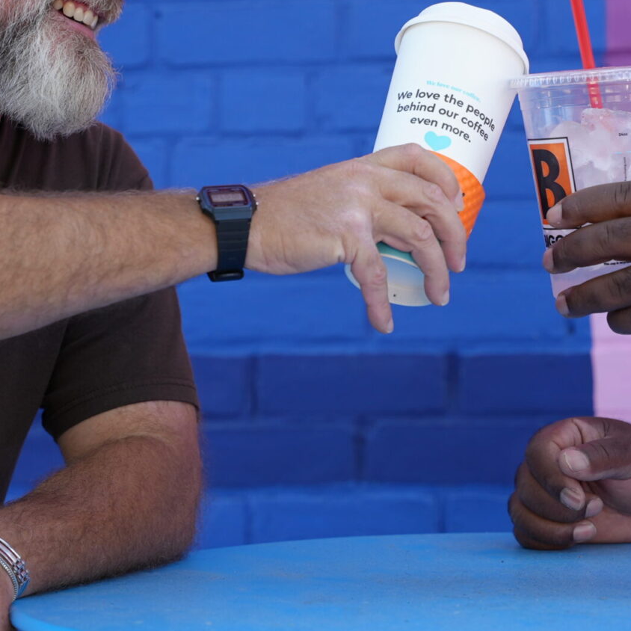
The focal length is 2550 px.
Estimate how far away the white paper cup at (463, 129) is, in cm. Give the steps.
Edges: (491, 11), (390, 300)
Physical size ≈ 20.5 cm
Size in pixels = √((491 − 390)² + (300 − 11)²) = 306 px
Depth = focal length × physical size / size in pixels = 2550 × 20.5 / 306 = 170.8 cm
